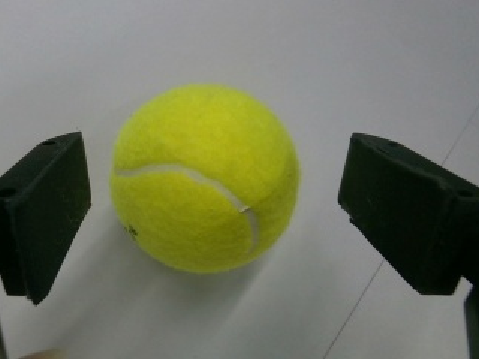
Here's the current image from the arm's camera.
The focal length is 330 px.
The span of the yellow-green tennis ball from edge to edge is 2.3 inches.
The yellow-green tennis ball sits 3.4 inches from the camera.
